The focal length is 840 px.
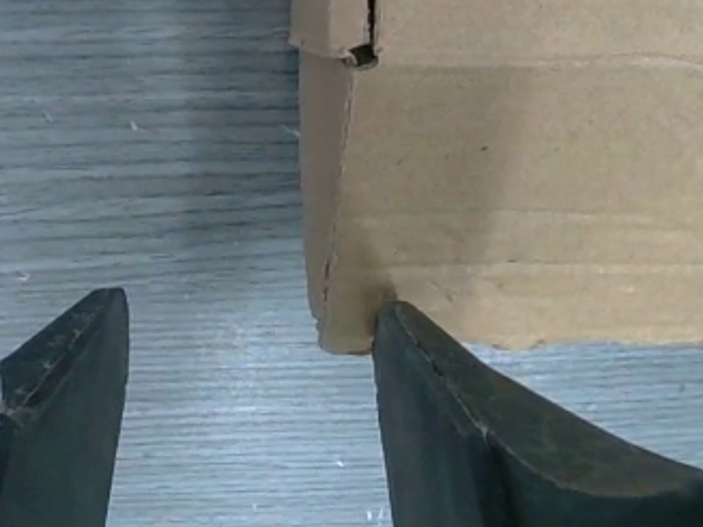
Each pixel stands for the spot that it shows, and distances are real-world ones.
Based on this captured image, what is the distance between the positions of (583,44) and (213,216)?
0.092 meters

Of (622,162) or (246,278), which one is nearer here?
(622,162)

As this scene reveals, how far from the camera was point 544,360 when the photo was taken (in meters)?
0.213

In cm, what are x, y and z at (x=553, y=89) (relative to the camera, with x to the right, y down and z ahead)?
(2.9, -2.6, 12.7)

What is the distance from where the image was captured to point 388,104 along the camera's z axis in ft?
0.409

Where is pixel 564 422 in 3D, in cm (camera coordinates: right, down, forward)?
(2.2, 1.7, 9.4)

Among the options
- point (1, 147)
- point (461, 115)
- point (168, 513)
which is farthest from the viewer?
point (168, 513)

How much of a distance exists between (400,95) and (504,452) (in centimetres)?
6.0

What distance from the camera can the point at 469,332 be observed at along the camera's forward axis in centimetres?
15.2

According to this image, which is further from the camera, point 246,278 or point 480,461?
point 246,278

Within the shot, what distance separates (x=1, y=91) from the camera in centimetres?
17.0

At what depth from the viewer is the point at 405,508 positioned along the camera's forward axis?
0.397ft

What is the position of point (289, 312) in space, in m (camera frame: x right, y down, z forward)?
(-0.015, 0.011, 0.197)

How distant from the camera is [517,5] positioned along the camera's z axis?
0.395 feet

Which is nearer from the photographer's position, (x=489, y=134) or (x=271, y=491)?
(x=489, y=134)

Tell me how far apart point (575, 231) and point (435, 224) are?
23 millimetres

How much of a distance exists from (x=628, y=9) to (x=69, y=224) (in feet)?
0.396

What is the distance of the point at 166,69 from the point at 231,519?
4.35 inches

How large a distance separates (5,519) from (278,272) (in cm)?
11.9

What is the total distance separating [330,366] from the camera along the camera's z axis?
20.3 cm

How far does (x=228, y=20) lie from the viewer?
0.573 feet

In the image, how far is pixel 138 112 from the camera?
0.581ft

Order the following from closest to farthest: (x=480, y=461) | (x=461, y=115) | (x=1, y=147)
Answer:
(x=480, y=461), (x=461, y=115), (x=1, y=147)
